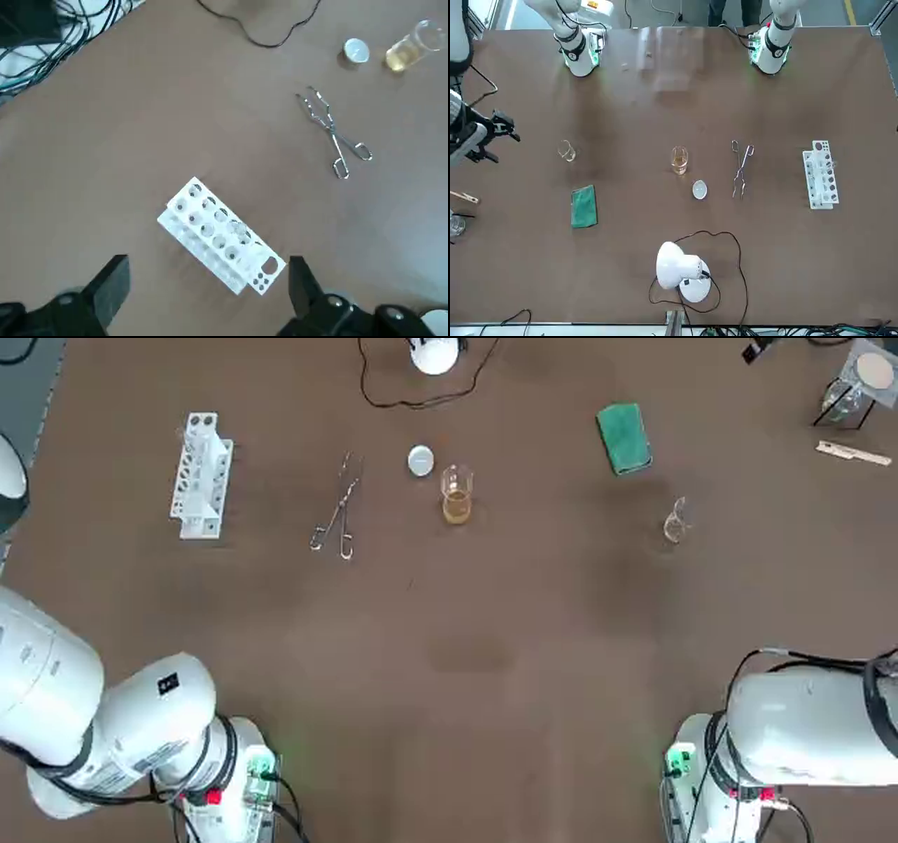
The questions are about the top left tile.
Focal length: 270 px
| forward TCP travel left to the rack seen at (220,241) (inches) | 11.5 |
